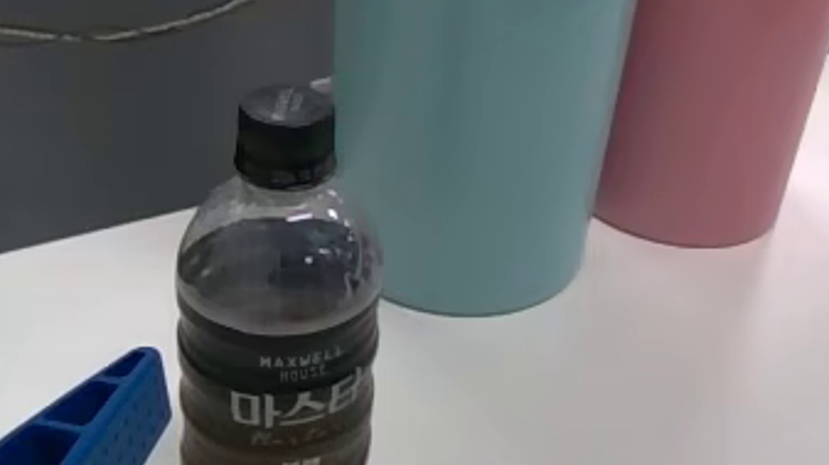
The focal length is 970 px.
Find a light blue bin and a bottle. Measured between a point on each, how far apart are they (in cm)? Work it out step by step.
Light blue bin: at (480, 28), depth ≈ 43.1 cm
Bottle: at (276, 296), depth ≈ 29.7 cm
Gap across the image ≈ 10.7 cm
Depth gap = 43.1 − 29.7 = 13.4 cm
Straight-line distance = √(gap across the image² + depth gap²) = √(10.7² + 13.4²) = 17.1 cm
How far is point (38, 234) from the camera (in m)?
1.81
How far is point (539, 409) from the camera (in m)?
0.45
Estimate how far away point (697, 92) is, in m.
0.55
